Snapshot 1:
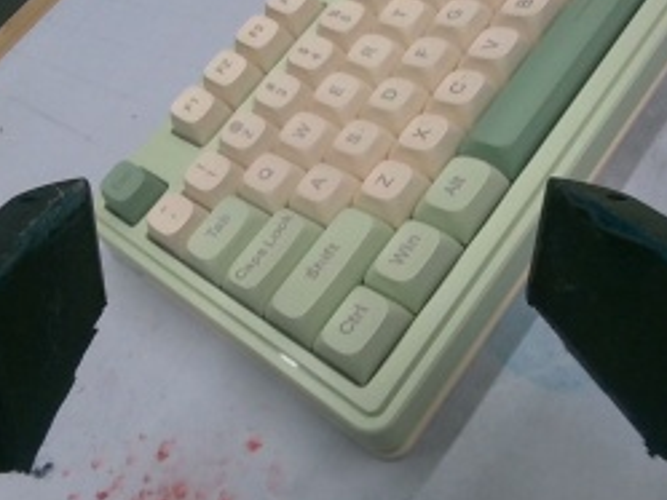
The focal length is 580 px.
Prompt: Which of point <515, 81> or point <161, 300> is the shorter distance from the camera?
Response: Point <515, 81>.

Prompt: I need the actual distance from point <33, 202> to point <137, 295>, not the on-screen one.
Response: 13.7 cm.

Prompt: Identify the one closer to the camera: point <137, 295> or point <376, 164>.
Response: Point <376, 164>.

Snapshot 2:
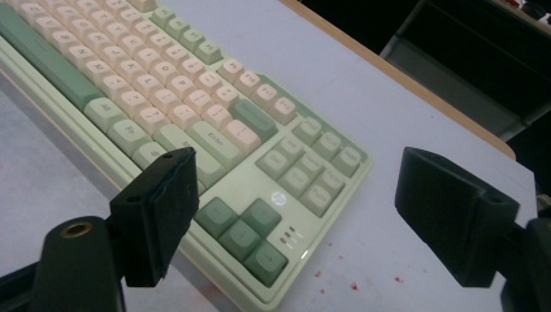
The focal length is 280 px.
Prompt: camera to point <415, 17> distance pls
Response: 141.6 cm.

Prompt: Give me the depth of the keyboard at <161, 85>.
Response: 20.8 cm.

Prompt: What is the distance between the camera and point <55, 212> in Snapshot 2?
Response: 15.8 cm.

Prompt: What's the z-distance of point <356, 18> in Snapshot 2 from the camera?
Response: 159.6 cm.

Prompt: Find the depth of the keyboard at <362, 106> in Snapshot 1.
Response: 19.4 cm.

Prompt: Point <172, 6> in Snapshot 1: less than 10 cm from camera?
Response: No.

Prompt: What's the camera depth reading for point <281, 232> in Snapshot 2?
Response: 17.3 cm.

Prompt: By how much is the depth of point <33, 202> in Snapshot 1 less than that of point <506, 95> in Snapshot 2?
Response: 127.7 cm.

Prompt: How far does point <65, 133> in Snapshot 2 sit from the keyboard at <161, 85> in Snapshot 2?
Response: 6.9 cm.

